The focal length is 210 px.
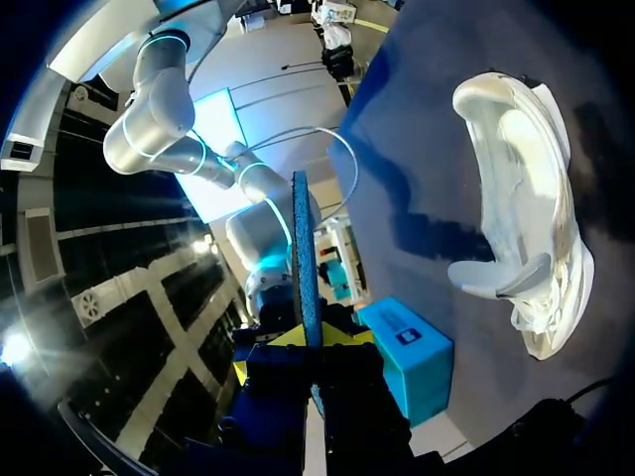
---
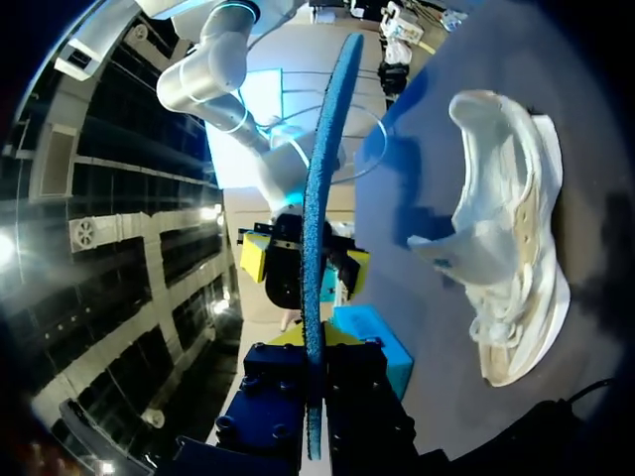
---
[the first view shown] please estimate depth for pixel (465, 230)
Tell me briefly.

The camera is separated from pixel (465, 230) by 27.5 centimetres.

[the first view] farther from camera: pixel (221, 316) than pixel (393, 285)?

yes

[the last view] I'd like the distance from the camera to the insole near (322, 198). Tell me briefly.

The camera is separated from the insole near (322, 198) by 6.9 centimetres.

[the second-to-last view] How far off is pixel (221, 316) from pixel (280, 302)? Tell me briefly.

Going straight from pixel (280, 302) to pixel (221, 316) covers 599.9 centimetres.

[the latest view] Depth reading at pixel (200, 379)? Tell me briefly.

The distance from the camera to pixel (200, 379) is 426.0 centimetres.

